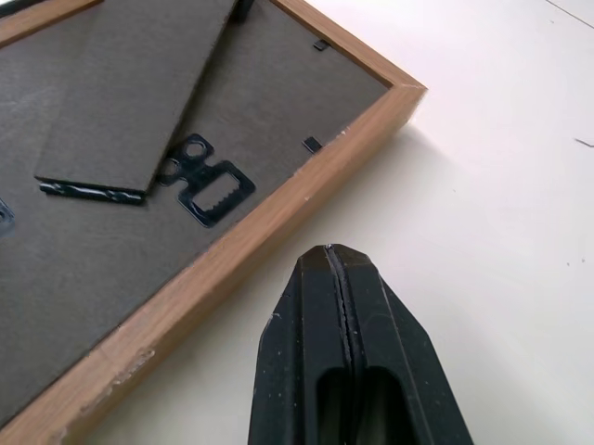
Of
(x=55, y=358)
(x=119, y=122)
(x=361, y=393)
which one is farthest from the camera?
(x=119, y=122)

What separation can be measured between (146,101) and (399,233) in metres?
0.100

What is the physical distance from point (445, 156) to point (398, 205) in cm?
3.4

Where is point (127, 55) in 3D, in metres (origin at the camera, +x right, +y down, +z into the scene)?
(-0.060, -0.061, 0.131)

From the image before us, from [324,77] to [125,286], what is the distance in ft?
0.335

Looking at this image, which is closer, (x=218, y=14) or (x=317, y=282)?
(x=317, y=282)

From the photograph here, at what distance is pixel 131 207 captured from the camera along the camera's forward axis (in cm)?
11.0

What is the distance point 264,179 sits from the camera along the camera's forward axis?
0.388 ft

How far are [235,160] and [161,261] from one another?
0.134 feet

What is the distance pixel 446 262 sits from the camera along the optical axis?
0.410ft

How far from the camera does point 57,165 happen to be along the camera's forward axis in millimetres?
112

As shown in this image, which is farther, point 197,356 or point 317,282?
point 197,356

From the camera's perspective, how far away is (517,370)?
108mm

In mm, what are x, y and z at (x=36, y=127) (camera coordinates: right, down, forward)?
(-86, -32, 122)

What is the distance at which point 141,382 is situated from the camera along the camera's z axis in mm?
99

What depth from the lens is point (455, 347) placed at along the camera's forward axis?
0.110m

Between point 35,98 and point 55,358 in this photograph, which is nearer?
point 55,358

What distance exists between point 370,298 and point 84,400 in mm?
69

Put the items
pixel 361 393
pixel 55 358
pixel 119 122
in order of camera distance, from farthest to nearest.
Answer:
pixel 119 122 → pixel 55 358 → pixel 361 393

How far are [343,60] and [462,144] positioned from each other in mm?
61

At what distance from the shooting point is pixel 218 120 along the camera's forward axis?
0.128 meters

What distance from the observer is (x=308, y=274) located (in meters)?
0.075

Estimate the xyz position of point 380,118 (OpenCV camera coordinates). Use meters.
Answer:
(0.031, -0.037, 0.129)
